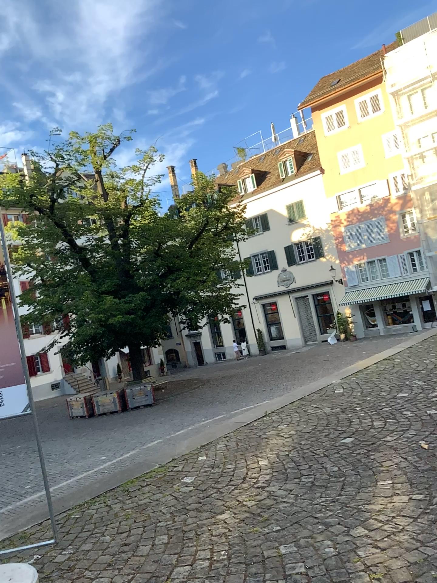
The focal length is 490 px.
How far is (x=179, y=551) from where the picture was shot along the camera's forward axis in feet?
8.84

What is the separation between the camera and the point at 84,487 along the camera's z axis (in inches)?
145

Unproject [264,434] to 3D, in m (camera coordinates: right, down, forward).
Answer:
(0.44, 1.41, 4.57)

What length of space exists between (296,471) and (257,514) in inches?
26.5

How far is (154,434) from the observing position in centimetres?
496

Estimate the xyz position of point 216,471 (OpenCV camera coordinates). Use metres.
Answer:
(-0.01, 1.48, 3.88)

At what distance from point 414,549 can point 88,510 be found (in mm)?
2224

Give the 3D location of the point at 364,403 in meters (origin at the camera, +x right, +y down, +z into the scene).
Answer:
(1.48, 1.19, 4.93)

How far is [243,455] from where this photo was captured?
4.13 metres

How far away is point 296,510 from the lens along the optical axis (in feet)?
9.63

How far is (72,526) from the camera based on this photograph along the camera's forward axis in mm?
3314

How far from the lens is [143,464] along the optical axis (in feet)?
14.0

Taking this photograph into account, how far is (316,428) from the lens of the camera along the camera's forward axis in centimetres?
447

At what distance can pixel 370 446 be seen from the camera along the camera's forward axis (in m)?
3.77
